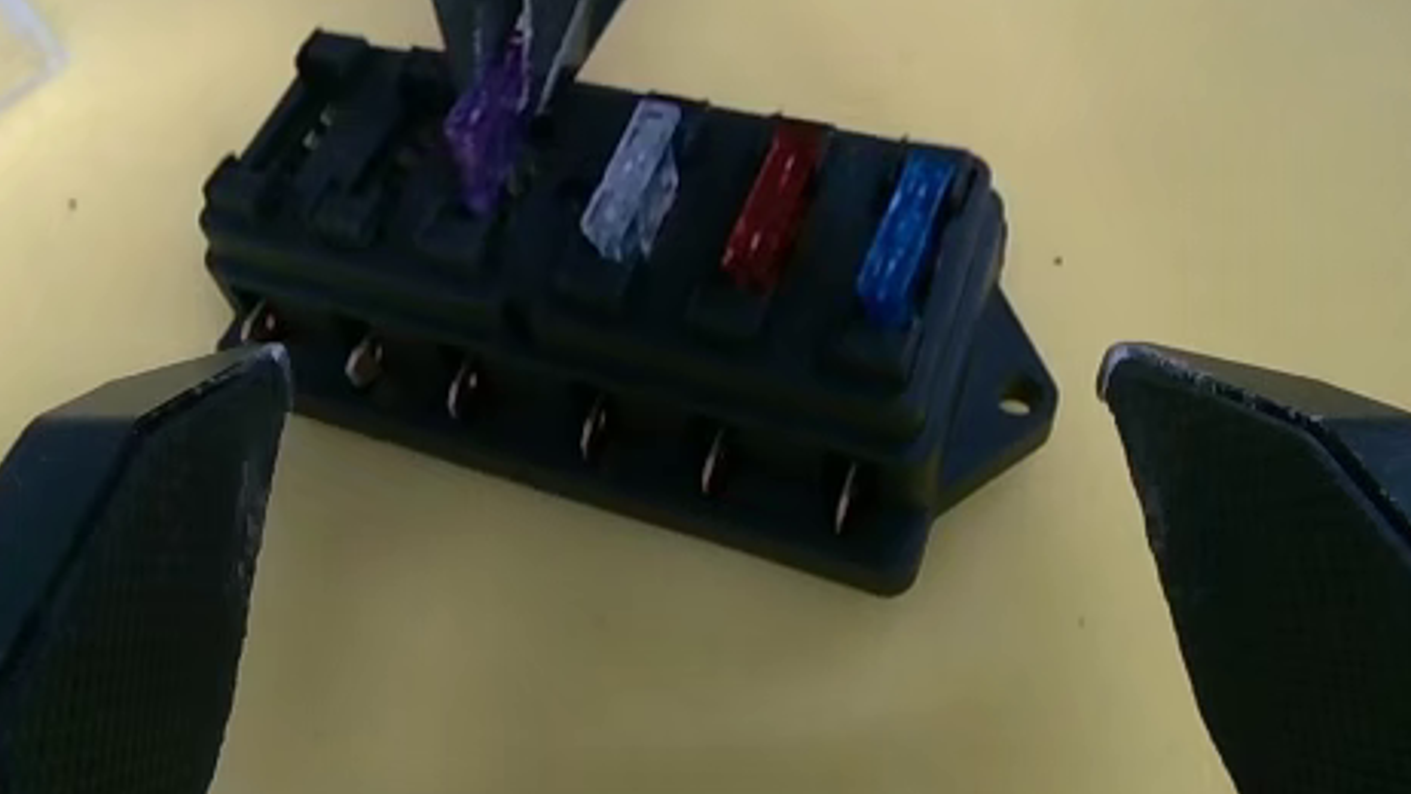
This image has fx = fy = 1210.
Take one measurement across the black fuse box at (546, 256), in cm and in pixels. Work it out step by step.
Real size: about 10.6 cm
Endpoints: (231, 159), (1053, 414)
Size in the image = sqrt((1053 - 231)^2 + (414 - 159)^2) = 861 px
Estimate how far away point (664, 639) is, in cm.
14.1
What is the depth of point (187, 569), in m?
0.079
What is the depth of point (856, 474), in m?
0.135
